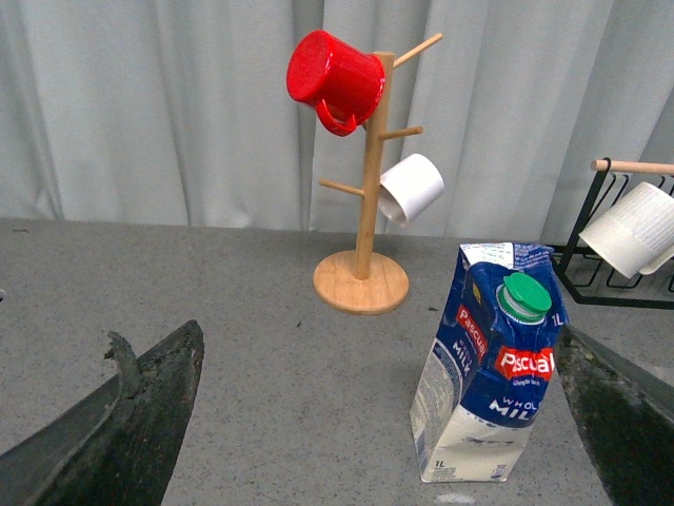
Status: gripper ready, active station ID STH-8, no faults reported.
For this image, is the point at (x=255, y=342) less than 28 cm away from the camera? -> no
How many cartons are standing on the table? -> Just one
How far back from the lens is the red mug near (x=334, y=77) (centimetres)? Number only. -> 37.1
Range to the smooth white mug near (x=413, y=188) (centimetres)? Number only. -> 49.6
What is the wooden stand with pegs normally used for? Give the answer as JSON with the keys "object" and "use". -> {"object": "wooden stand with pegs", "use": "hanging mugs"}
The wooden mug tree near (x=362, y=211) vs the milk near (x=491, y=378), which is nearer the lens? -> milk
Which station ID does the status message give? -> The active station ID is STH-8.
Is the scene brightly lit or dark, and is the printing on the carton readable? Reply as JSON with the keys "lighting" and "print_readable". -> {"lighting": "bright", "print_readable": true}
